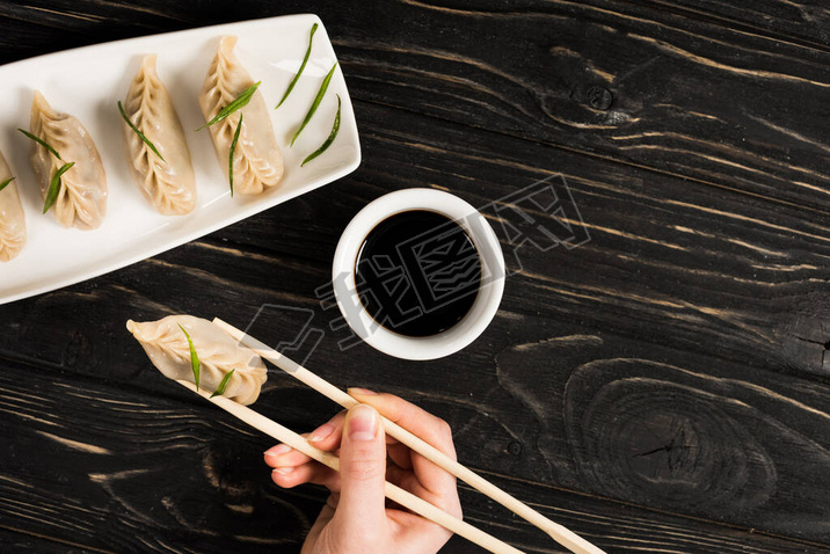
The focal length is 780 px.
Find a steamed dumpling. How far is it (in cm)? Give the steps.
Location: (165, 138)
Edge pixels: (145, 56), (175, 214)
Size in pixels = √((175 - 145)² + (214 - 56)²) = 161 px
Real size ≈ 8.0 cm
Distance from the camera = focal length · real size / size in pixels = 780 · 8.0 / 161 = 38.8 cm
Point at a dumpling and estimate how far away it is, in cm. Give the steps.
Location: (254, 125)
Edge pixels: (219, 42), (261, 192)
Size in pixels = √((261 - 219)² + (192 - 42)²) = 156 px
Real size ≈ 7.8 cm
Distance from the camera = focal length · real size / size in pixels = 780 · 7.8 / 156 = 39.0 cm
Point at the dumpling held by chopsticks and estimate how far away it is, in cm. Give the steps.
Location: (208, 352)
Edge pixels: (128, 321), (263, 383)
Size in pixels = √((263 - 128)² + (383 - 321)²) = 149 px
Real size ≈ 7.0 cm
Distance from the camera = focal length · real size / size in pixels = 780 · 7.0 / 149 = 36.6 cm
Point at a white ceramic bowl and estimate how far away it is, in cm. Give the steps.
Location: (482, 296)
Edge pixels: (332, 271), (503, 278)
Size in pixels = √((503 - 332)² + (278 - 271)²) = 171 px
Real size ≈ 8.3 cm
Distance from the camera = focal length · real size / size in pixels = 780 · 8.3 / 171 = 37.9 cm
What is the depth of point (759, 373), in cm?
42.8
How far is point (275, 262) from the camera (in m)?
0.413
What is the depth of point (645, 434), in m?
0.427
